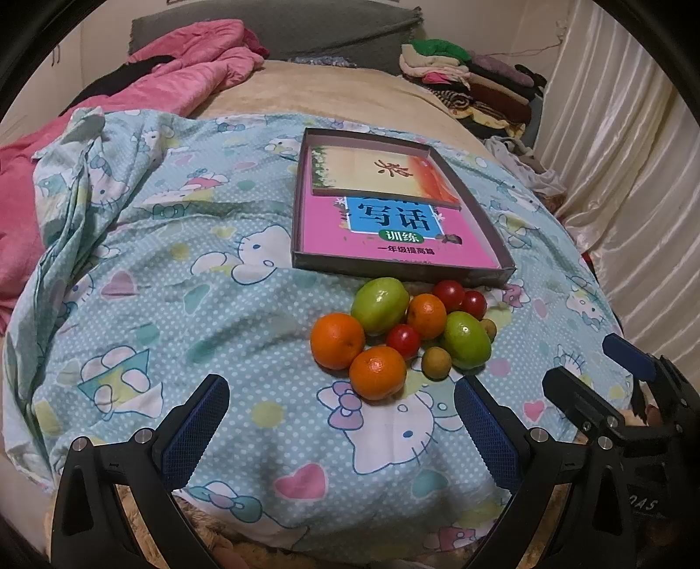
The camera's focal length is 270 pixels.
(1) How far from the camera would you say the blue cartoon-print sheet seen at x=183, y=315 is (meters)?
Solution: It's roughly 0.190 m from the lens.
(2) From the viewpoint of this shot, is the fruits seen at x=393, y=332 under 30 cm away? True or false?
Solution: True
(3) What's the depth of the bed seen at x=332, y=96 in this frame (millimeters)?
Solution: Its depth is about 646 mm.
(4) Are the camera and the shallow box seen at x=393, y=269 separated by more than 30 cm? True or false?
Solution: False
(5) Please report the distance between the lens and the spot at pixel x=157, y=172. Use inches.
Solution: The camera is 11.7 in from the spot at pixel x=157, y=172.
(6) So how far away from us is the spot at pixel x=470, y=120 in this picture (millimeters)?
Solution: Looks like 1232 mm.
